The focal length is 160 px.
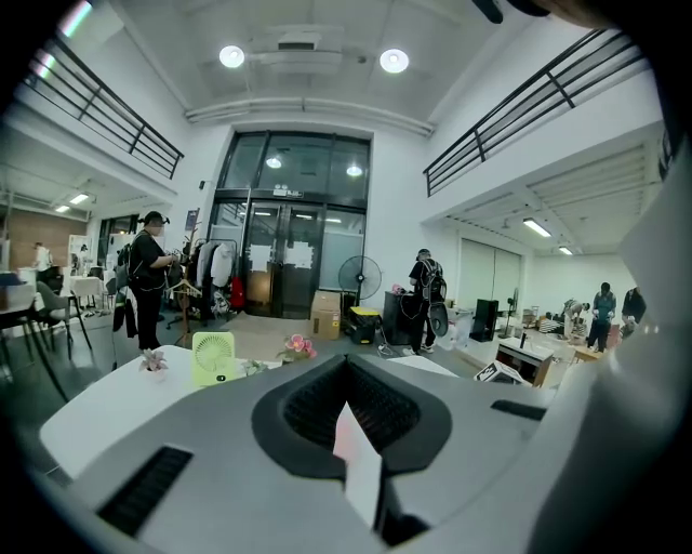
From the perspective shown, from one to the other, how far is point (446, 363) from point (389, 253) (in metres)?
2.36

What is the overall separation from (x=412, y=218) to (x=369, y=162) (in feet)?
6.03

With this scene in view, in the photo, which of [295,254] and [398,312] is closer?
[398,312]

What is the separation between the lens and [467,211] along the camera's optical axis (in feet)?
9.67

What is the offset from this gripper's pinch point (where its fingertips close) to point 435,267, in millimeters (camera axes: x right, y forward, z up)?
(1288, 2065, 152)

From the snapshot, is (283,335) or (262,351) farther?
(283,335)

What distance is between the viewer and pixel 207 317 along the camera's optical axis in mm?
2578

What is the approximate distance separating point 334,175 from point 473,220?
11.794ft

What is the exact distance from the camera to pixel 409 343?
2735mm

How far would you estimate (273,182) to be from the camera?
11.305ft

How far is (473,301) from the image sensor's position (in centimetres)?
391.1

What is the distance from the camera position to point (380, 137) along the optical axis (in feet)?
11.16

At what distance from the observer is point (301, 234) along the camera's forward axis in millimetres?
3494

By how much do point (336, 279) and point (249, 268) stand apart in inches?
78.31

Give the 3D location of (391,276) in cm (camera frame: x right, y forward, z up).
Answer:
(104.0, 352.6, -3.9)

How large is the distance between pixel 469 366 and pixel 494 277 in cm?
366.3

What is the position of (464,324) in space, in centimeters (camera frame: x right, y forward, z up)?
(267.9, 311.9, -110.7)

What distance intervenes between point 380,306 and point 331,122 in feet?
15.12

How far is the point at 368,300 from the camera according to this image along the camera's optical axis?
346.7 cm

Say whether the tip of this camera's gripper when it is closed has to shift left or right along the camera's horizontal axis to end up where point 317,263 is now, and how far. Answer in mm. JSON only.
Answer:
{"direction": "left", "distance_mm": 603}

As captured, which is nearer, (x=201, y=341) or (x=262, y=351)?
(x=201, y=341)

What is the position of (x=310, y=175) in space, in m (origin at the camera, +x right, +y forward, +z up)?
(-0.809, 3.556, 2.377)

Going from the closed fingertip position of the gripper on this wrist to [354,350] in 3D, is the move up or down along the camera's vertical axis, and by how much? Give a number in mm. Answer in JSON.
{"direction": "down", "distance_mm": 1117}

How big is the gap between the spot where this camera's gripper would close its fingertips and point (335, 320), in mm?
2686

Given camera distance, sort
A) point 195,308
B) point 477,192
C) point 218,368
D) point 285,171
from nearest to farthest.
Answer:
point 218,368
point 477,192
point 195,308
point 285,171

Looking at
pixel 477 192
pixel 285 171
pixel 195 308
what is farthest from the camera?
pixel 285 171

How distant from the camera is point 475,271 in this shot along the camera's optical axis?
390.5 cm
